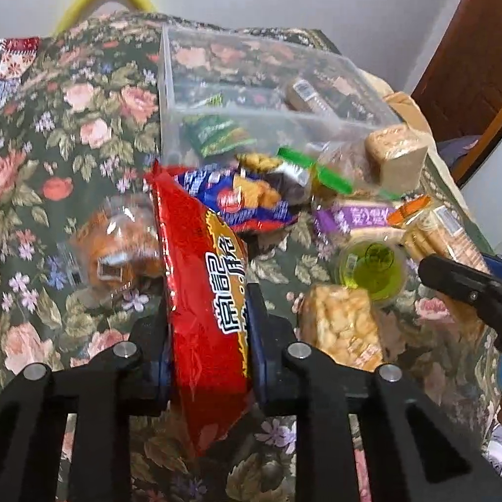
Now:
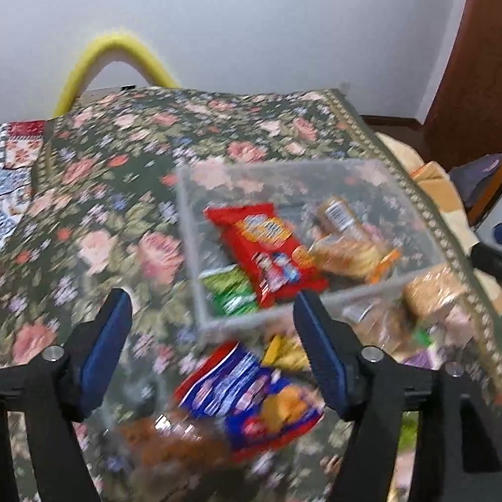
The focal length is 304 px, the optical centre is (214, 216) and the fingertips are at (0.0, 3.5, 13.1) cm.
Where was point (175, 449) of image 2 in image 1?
[126, 234]
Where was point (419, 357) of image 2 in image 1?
[385, 211]
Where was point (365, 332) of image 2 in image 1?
[327, 162]
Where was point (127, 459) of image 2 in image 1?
[72, 275]
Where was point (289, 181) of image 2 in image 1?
[263, 71]
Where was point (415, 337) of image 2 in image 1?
[380, 193]
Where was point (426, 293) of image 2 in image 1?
[387, 142]
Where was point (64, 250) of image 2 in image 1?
[50, 96]
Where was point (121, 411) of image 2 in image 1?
[75, 226]
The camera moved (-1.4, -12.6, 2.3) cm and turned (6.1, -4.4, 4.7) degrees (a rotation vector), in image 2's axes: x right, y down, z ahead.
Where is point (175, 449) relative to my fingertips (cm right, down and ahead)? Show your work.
Match in image 1: (126, 234)
Lens distortion: too large to triangulate
Depth ~ 16.3 cm
Right of the camera ~ -2.7 cm
Down from the camera ~ 16.1 cm
From the fingertips = (right, down, depth) - fingertips = (-2.7, 16.1, 16.3) - (0.0, 3.5, 13.1) = (-2.7, 12.6, 3.2) cm
Between the fingers? no
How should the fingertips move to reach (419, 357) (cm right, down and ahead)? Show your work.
Match in image 1: (385, 211)
Lens distortion: too large to triangulate
Depth ~ 21.3 cm
Right of the camera ~ 19.2 cm
Down from the camera ~ 13.2 cm
From the fingertips = (right, down, depth) - fingertips = (19.2, 13.2, 21.3) - (0.0, 3.5, 13.1) = (19.2, 9.7, 8.2) cm
Between the fingers? no
